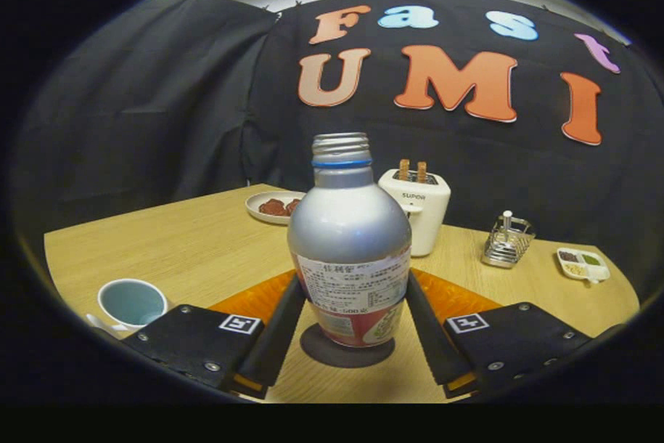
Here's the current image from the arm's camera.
Query: How far should the jaws open to grab the bottle? Answer in cm.
Result: 6.0 cm
Query: In this picture, how far from the camera is the round pale plate at (282, 194)? Answer in cm.
Result: 69.4 cm
Query: Camera-to-bottle range? Answer in cm.
Result: 10.0 cm
